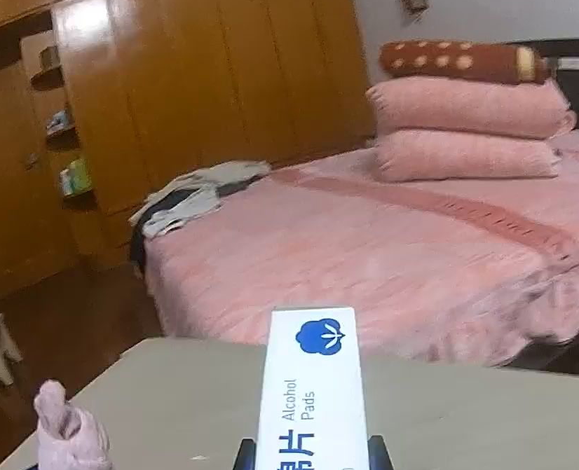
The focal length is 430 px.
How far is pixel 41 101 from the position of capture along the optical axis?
2814 millimetres

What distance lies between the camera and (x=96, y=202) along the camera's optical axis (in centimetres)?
304.8

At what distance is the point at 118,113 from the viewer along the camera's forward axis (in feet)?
9.29

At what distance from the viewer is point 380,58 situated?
1.33m

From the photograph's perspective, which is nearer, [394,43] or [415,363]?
[415,363]

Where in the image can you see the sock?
(69, 440)

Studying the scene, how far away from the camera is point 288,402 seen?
4.57 inches

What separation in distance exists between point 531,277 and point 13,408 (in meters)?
1.92

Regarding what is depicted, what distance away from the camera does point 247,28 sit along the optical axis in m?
3.09

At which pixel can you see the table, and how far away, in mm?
(507, 444), 270 mm

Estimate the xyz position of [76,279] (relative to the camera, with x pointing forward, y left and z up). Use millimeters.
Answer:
(3071, 1664, -266)

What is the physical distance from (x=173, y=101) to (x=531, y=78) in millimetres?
2469

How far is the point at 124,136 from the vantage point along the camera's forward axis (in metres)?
2.89

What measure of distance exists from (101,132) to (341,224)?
2402mm

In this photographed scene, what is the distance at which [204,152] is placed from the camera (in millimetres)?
3156

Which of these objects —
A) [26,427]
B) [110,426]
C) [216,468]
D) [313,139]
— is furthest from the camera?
[313,139]

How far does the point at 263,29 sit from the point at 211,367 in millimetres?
3219

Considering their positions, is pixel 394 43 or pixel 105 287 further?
pixel 105 287

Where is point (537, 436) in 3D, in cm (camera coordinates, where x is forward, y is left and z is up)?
(26.8, -19.5, -14.7)
